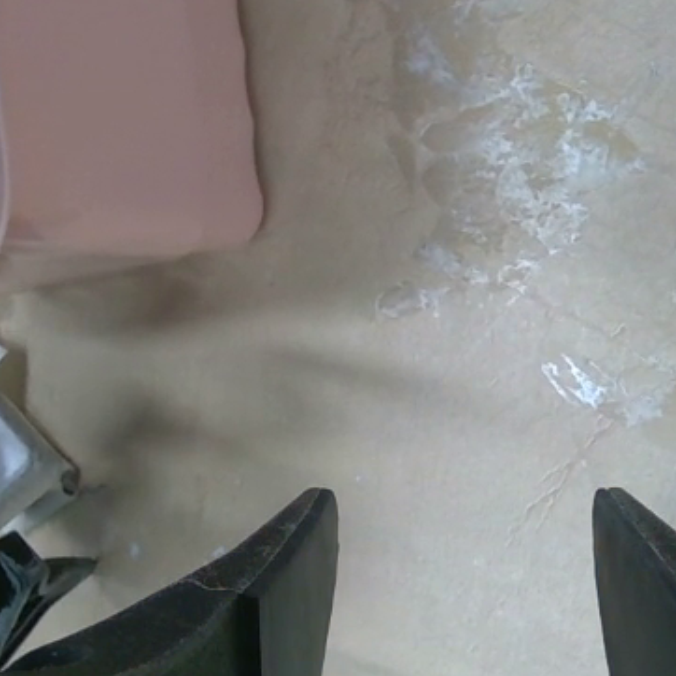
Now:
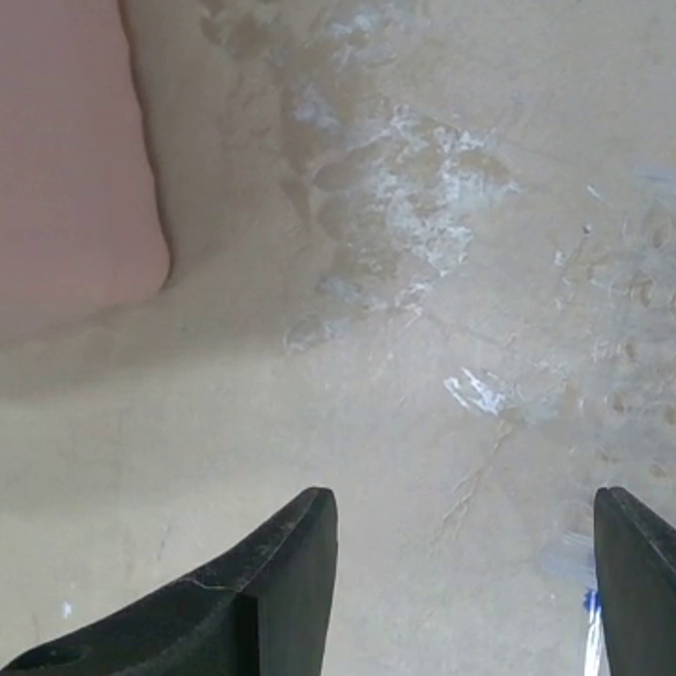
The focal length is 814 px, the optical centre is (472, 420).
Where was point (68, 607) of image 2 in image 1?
[136, 549]
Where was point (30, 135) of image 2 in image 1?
[134, 72]
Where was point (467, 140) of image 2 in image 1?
[593, 110]
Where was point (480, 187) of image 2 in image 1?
[603, 163]
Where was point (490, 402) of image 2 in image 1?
[589, 393]
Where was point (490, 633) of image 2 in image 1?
[564, 630]
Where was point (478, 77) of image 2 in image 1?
[613, 41]
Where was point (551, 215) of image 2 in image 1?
out of view
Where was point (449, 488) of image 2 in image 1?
[536, 477]
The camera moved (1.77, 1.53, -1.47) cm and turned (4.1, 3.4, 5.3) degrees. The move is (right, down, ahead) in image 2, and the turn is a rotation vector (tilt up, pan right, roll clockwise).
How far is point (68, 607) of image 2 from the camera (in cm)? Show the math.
Match in image 1: (136, 549)
Lens distortion: small
With the camera's turn undone = (136, 549) rotated by (-4.1, -3.4, -5.3) degrees = (89, 648)
Shift in y = 648 − 607 = 41 px
Pixels from centre = 648 − 420 = 228 px
Depth = (focal length × move down − pixels from centre × move ahead) ÷ shift = (814 × 1.53 − 228 × (-1.47)) ÷ 41 = (1245.42 − (-335.16)) ÷ 41 = 1580.58 ÷ 41 = 38.6 cm
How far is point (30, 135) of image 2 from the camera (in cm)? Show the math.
Match in image 1: (134, 72)
Lens distortion: small
With the camera's turn undone = (134, 72) rotated by (-4.1, -3.4, -5.3) degrees = (57, 165)
Shift in y = 165 − 135 = 30 px
Pixels from centre = 165 − 420 = -255 px
Depth = (focal length × move down − pixels from centre × move ahead) ÷ shift = (814 × 1.53 − (-255) × (-1.47)) ÷ 30 = (1245.42 − 374.85) ÷ 30 = 870.57 ÷ 30 = 29.0 cm
